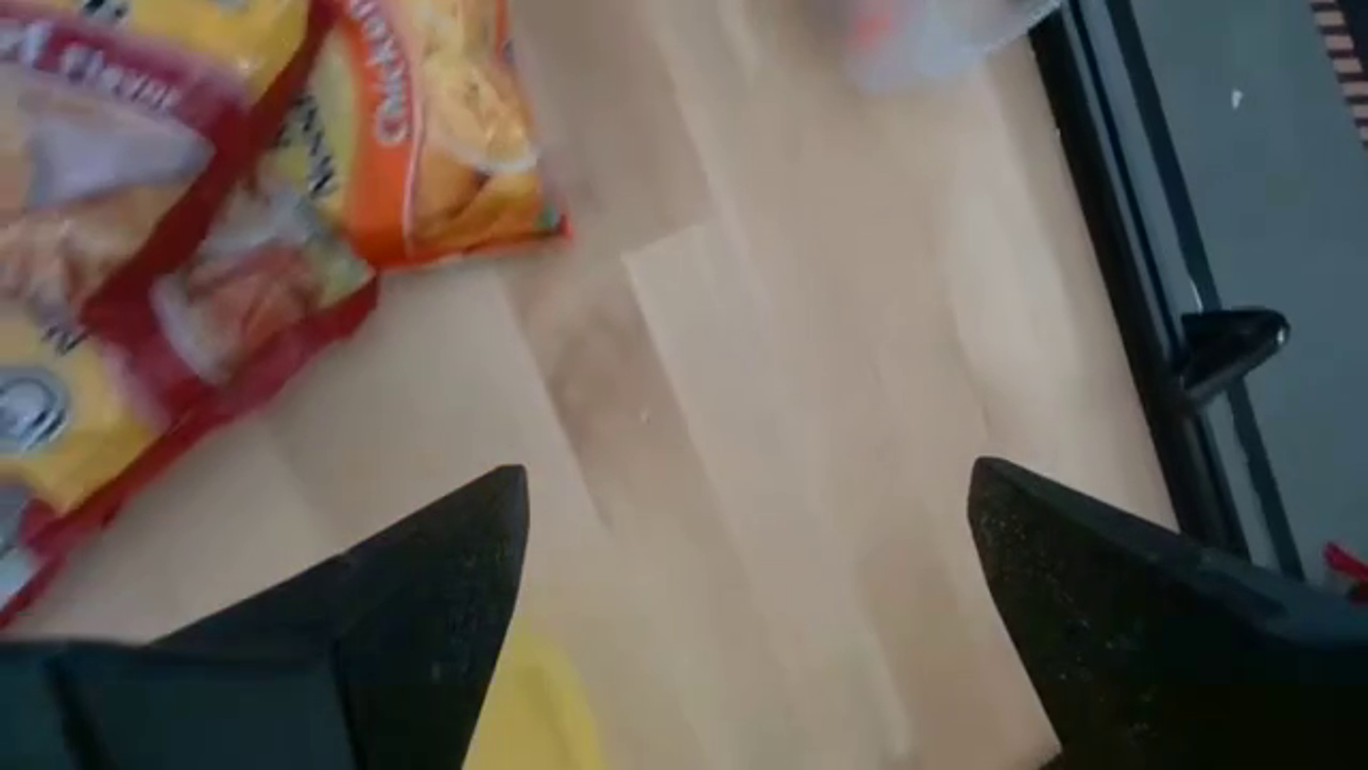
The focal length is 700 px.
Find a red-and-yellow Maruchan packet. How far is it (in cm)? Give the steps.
Position in the image: (407, 148)
Edges: (270, 158), (524, 99)
Span in the image = √((524 - 270)² + (158 - 99)²) = 261 px
Physical span ≈ 8.2 cm
Depth = focal length × physical span / span in the image = 700 × 8.2 / 261 = 22.0 cm
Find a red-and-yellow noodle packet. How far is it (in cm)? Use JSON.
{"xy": [120, 386], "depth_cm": 19.3}
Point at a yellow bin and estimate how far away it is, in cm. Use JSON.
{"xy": [535, 730], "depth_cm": 26.8}
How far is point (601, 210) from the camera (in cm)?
27.8
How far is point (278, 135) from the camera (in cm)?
21.1
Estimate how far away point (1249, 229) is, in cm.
166.8
